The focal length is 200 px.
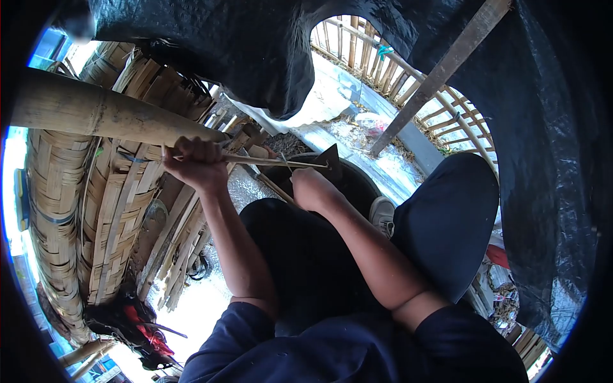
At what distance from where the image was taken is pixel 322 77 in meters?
1.094

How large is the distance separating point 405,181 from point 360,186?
1.639ft

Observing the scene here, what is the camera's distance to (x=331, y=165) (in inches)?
25.99

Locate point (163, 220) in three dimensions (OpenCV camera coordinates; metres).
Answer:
(-0.548, 0.133, 0.608)

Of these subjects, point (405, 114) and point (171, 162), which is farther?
point (405, 114)

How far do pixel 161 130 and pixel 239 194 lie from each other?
11.76 inches

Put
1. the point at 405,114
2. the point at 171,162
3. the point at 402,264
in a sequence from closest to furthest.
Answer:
1. the point at 171,162
2. the point at 402,264
3. the point at 405,114

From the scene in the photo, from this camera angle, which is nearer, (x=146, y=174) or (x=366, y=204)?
(x=146, y=174)

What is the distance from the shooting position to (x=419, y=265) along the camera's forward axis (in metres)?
0.262

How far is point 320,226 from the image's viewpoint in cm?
41.5

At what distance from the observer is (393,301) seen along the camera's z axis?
25.7 centimetres

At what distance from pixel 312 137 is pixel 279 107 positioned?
0.324 meters

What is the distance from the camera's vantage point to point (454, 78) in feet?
1.494

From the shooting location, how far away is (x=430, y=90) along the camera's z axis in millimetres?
468

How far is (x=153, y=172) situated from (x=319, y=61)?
1132 millimetres

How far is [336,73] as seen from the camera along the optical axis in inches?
40.57

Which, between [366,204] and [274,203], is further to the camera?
[366,204]

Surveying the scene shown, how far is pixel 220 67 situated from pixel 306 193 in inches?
15.23

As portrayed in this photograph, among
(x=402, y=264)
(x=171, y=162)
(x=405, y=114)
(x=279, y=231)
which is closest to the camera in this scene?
(x=171, y=162)

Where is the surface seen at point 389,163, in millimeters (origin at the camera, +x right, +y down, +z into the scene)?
(484, -132, 1038)

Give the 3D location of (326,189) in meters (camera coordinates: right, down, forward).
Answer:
(0.036, 0.005, 0.319)

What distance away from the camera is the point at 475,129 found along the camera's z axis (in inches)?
72.55

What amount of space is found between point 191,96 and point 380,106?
3.225 ft
